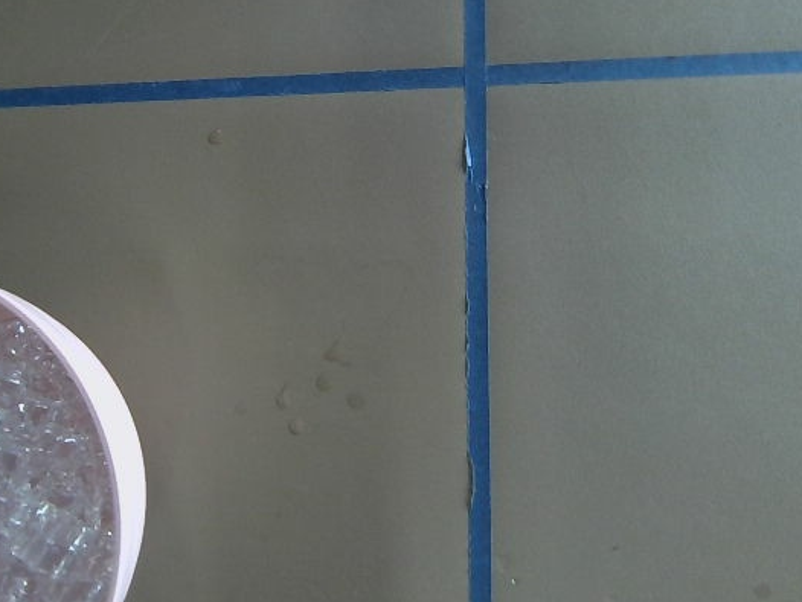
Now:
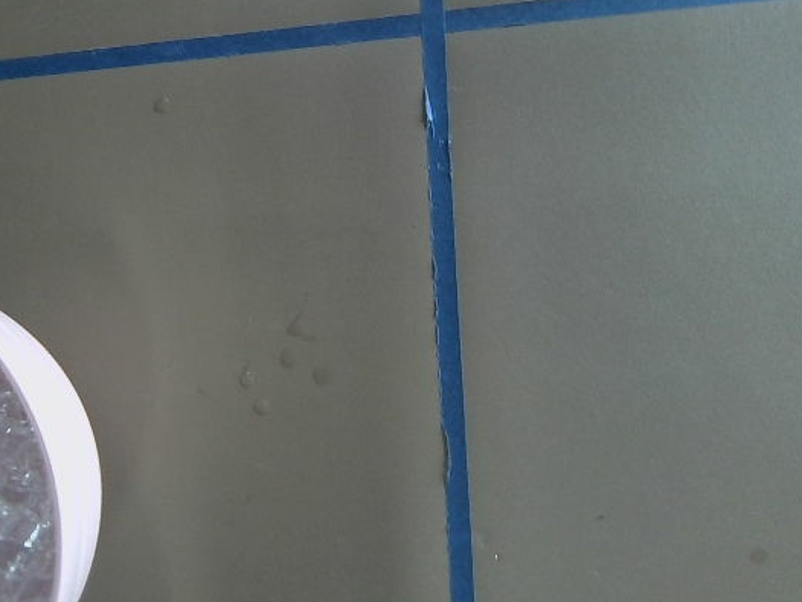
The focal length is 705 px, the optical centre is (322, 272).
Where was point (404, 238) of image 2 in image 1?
[440, 274]
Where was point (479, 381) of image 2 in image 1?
[505, 413]
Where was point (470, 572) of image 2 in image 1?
[488, 595]
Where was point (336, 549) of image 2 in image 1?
[361, 567]
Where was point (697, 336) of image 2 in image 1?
[711, 380]
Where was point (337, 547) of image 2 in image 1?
[362, 566]
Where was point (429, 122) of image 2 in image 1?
[468, 167]
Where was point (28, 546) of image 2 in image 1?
[72, 549]
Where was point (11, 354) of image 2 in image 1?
[79, 365]
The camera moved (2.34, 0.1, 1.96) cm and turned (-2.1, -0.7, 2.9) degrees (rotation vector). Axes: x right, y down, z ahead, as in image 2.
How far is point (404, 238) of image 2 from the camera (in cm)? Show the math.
Match in image 1: (440, 274)
Lens distortion: small
Corrected for the turn = (440, 274) rotated by (2.1, 0.7, -2.9) degrees = (448, 242)
Shift in x = 448 - 404 = 44 px
Pixels from centre = 448 - 322 = 126 px
Depth = (focal length · move right - pixels from centre · move ahead) / shift = (705 · 2.34 - 126 · 1.96) / 44 = (1649.7 - 246.96) / 44 = 1402.74 / 44 = 31.9 cm
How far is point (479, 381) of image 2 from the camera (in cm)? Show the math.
Match in image 1: (505, 413)
Lens distortion: small
Corrected for the turn = (505, 413) rotated by (2.1, 0.7, -2.9) degrees = (519, 377)
Shift in x = 519 - 479 = 40 px
Pixels from centre = 519 - 322 = 197 px
Depth = (focal length · move right - pixels from centre · move ahead) / shift = (705 · 2.34 - 197 · 1.96) / 40 = (1649.7 - 386.12) / 40 = 1263.58 / 40 = 31.6 cm
